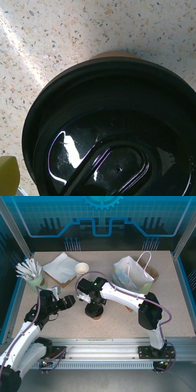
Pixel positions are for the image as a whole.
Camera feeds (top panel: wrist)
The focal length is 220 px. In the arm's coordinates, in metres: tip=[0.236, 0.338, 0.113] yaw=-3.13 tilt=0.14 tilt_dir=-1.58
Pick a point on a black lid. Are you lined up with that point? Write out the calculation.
Black lid: pixel (117, 138)
Where the gripper would land: (110, 166)
Gap right in the image ≈ 0.002 m
Gap up in the image ≈ 0.015 m
Image right, in the arm's axes = (cos(yaw), sin(yaw)) = (cos(-3.13), sin(-3.13)) = (-1.000, -0.012)
Image up, in the arm's axes = (-sin(yaw), cos(yaw)) = (0.012, -1.000)
Move = gap right * image right + gap up * image up = 0.002 * (-1.000, -0.012) + 0.015 * (0.012, -1.000) = (-0.002, -0.015) m
New position = tip + move = (0.236, 0.338) + (-0.002, -0.015) = (0.234, 0.323) m
Length of the move = sqrt((-0.002)^2 + (-0.015)^2) = 0.015 m
Lined up (within 0.02 m)? 0.015 < 0.02, so yes
